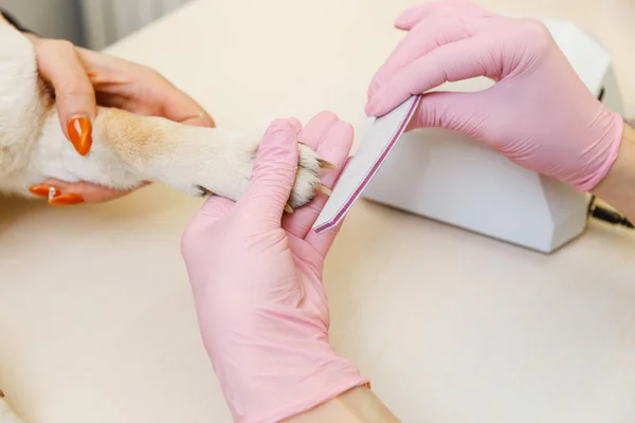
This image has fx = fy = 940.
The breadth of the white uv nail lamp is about 18.8 cm.
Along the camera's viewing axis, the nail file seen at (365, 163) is 63.2 cm out.
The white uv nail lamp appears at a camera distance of 74.0 cm.
